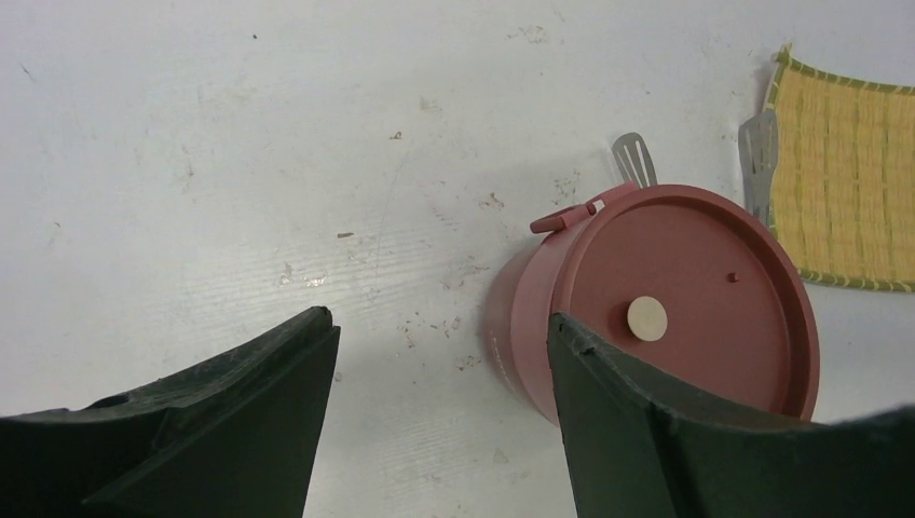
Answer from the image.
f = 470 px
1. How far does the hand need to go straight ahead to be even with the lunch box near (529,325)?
Around 0.053 metres to go.
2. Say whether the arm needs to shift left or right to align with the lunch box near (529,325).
My answer: right.
